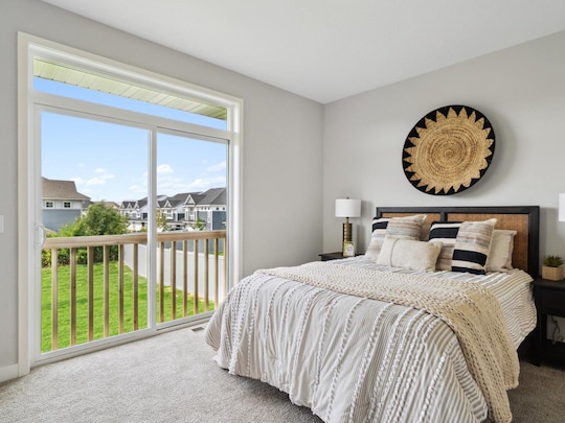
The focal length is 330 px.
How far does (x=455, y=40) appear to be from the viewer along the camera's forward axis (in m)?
2.80

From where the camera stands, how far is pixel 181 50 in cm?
320

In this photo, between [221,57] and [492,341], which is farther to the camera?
[221,57]

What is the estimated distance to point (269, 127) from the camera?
3.98m

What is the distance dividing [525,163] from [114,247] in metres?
3.77

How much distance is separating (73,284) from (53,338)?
1.42 feet

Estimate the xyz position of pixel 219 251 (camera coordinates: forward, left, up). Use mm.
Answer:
(3773, 707, -450)

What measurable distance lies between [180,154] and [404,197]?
2.47 metres

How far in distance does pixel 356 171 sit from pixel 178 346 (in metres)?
2.80

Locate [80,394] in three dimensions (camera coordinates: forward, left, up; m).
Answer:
(2.16, 1.27, -1.16)

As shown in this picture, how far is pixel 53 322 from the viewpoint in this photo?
277cm

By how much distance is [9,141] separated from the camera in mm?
2404

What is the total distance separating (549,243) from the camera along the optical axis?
267 cm

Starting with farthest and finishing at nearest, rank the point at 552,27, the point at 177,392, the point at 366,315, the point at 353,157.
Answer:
1. the point at 353,157
2. the point at 552,27
3. the point at 177,392
4. the point at 366,315

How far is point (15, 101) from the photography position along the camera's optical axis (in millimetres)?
2421

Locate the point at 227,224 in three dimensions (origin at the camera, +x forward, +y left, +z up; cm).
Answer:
(377, 61, -14)

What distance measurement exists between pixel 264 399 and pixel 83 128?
8.26ft

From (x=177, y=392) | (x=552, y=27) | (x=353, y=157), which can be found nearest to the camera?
(x=177, y=392)

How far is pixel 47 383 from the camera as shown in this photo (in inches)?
90.8

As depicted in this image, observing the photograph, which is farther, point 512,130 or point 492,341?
point 512,130

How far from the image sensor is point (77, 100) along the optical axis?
2736 millimetres

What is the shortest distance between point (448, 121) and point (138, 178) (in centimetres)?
307
